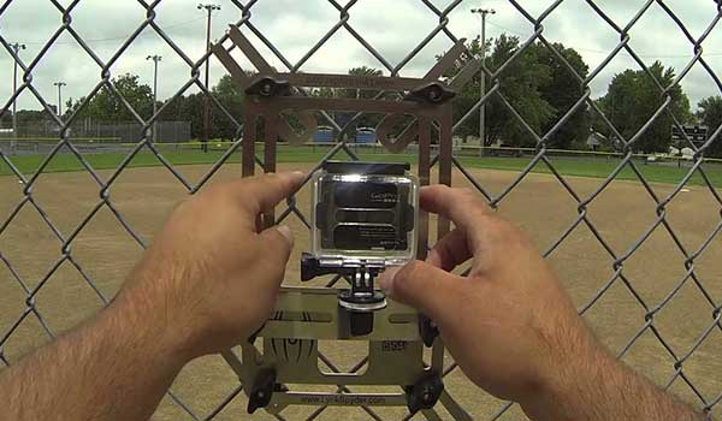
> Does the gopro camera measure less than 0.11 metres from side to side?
Yes
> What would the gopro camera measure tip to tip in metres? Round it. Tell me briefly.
close to 0.12 metres
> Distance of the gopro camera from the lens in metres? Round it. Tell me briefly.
About 0.74 metres from the camera.
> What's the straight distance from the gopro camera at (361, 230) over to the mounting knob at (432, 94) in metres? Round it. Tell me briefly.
Approximately 0.12 metres.
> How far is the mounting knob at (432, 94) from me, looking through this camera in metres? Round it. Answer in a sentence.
It's roughly 0.78 metres from the lens.
